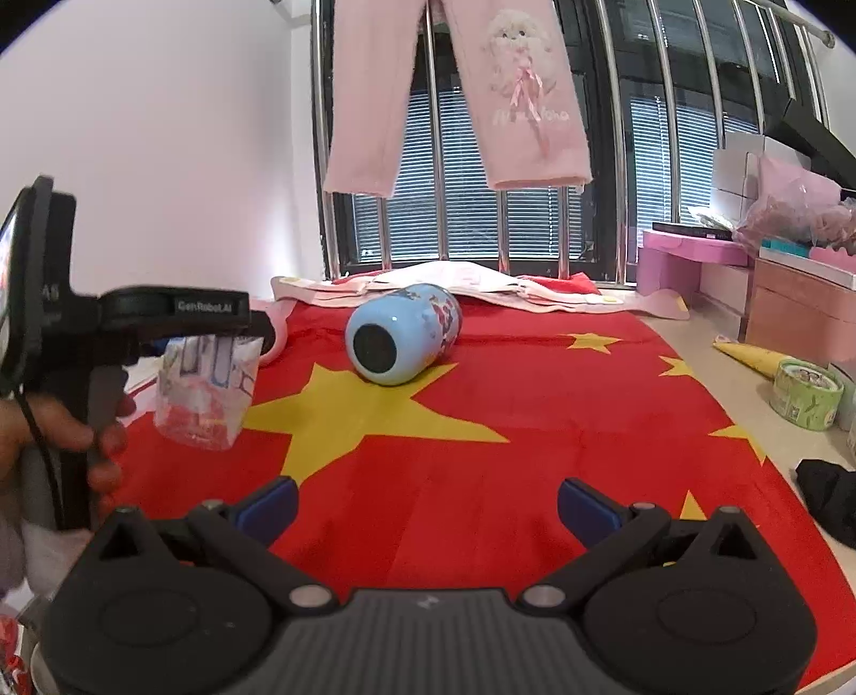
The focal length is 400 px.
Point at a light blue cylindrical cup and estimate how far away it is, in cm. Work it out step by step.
Pixel: (399, 331)
Edge pixels: (390, 294), (419, 373)
Size in the image = sqrt((419 - 390)**2 + (373 - 294)**2) = 84 px
Actual size ~ 7.8 cm
Depth = focal length * actual size / size in the image = 400 * 7.8 / 84 = 37.1 cm
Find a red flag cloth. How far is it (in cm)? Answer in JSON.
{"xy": [429, 486], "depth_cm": 22.9}
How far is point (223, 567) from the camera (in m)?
0.067
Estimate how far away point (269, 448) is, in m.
0.277
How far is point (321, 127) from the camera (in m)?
0.764
